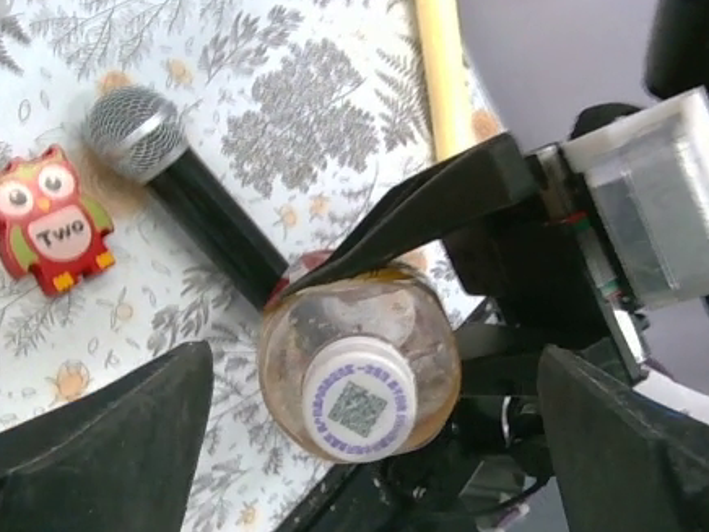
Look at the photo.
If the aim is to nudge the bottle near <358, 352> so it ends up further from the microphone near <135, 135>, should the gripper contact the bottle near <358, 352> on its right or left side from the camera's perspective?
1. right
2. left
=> 2
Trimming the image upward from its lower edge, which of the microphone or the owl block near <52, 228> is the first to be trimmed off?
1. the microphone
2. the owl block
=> 2
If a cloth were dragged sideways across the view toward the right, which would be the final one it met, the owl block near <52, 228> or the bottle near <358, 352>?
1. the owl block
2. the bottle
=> 2
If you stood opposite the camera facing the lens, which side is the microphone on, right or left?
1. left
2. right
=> 2
